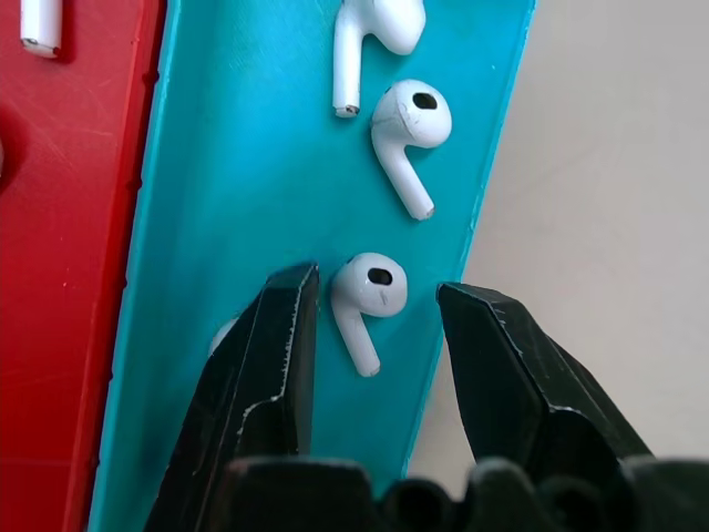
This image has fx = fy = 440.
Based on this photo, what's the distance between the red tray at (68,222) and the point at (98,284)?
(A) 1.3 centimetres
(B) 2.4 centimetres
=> (A) 1.3 centimetres
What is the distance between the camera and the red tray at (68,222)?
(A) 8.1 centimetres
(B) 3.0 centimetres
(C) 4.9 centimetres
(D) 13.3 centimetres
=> (A) 8.1 centimetres
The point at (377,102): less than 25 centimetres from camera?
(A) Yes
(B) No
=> (A) Yes
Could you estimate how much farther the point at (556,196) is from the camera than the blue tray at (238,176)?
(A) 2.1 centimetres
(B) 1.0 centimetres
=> (A) 2.1 centimetres
